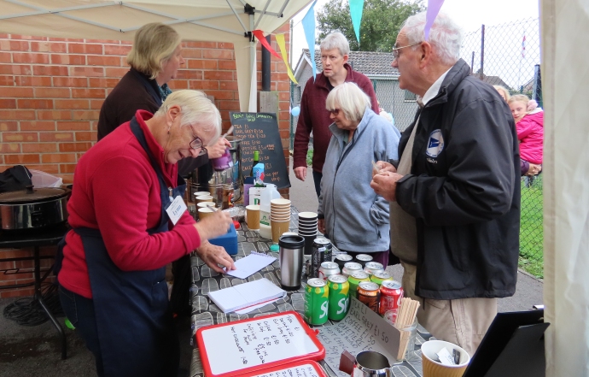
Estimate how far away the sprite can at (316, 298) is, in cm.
142.1
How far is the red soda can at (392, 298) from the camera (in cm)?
132.2
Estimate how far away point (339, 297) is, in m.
1.46
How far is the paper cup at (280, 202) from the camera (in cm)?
229.9
